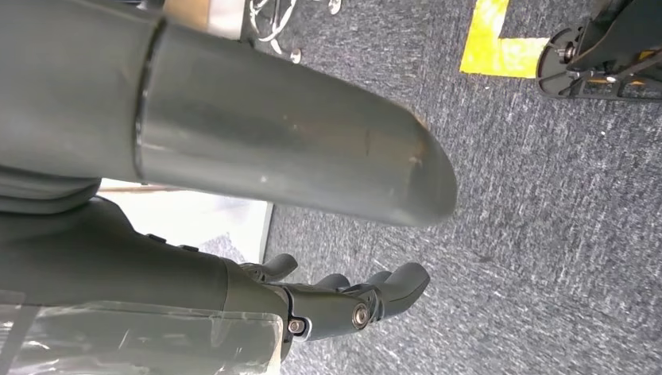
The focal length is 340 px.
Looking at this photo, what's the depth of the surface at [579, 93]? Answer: around 477 mm
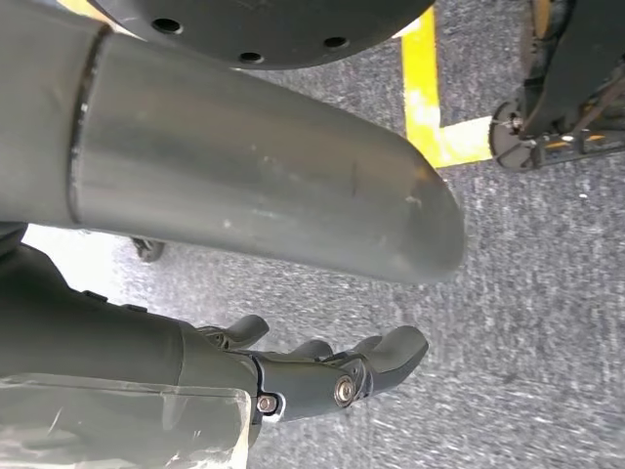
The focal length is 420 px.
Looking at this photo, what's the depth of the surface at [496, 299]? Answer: around 599 mm
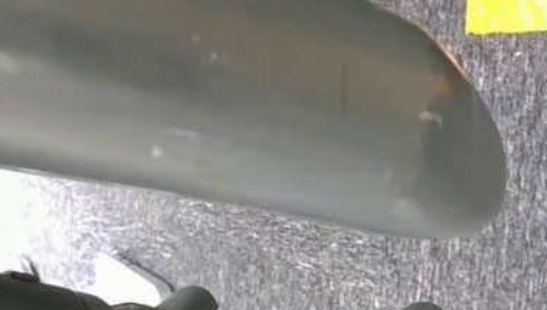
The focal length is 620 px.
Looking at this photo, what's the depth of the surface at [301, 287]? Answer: around 886 mm
